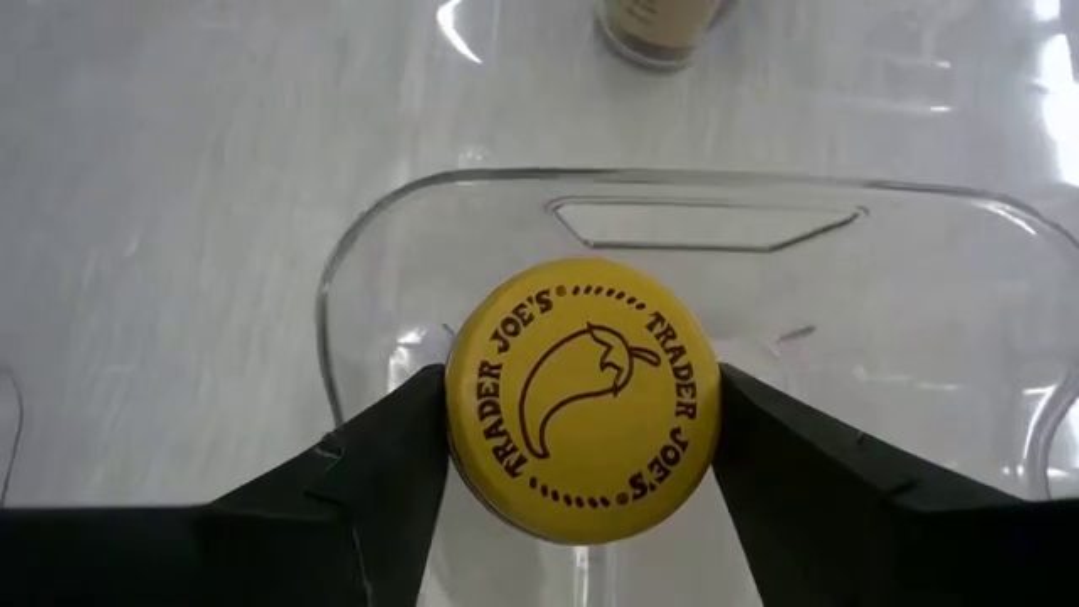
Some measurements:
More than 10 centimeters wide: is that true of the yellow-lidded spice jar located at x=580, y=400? no
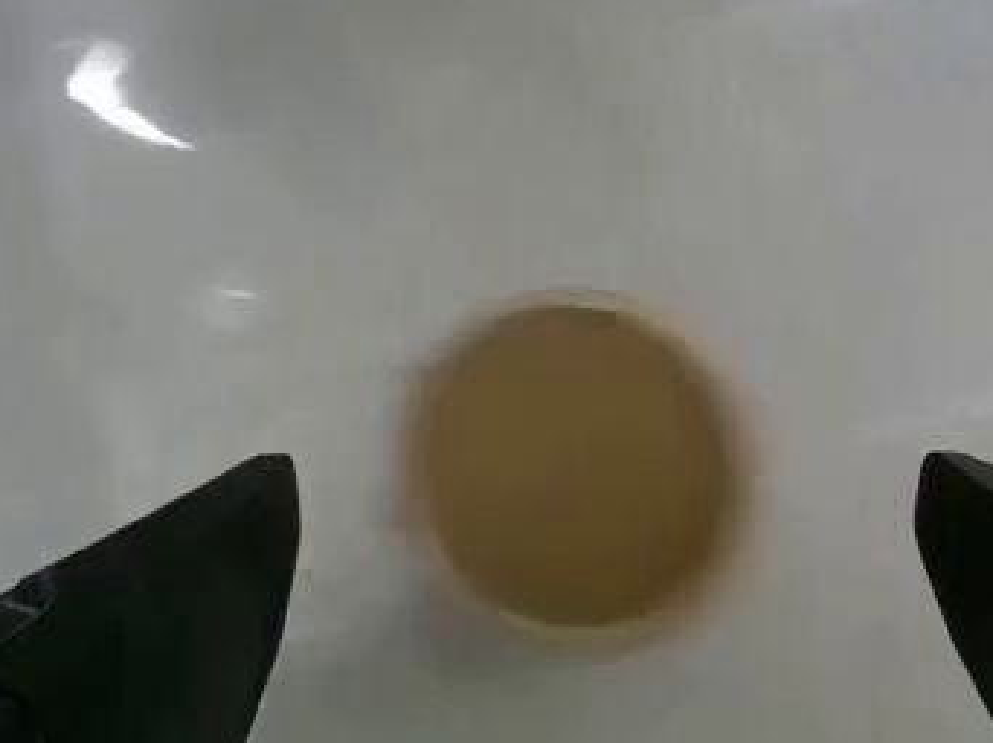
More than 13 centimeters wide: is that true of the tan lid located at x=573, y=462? no
